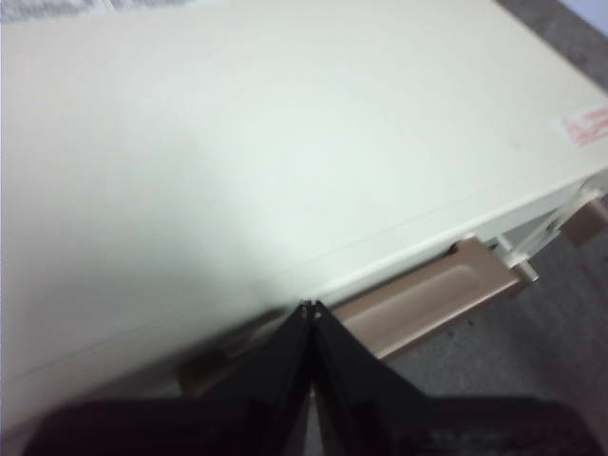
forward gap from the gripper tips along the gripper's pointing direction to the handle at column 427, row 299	1.7 inches
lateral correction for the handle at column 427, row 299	right
